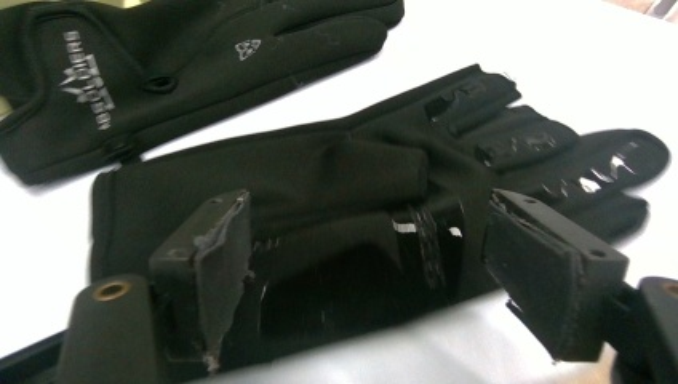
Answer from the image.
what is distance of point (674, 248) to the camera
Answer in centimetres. 13.5 centimetres
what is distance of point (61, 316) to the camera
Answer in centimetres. 12.9 centimetres
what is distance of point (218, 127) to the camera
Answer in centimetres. 17.3 centimetres
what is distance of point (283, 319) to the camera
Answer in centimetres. 10.3 centimetres
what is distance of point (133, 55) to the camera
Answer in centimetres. 17.3 centimetres
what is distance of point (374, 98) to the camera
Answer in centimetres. 18.0 centimetres
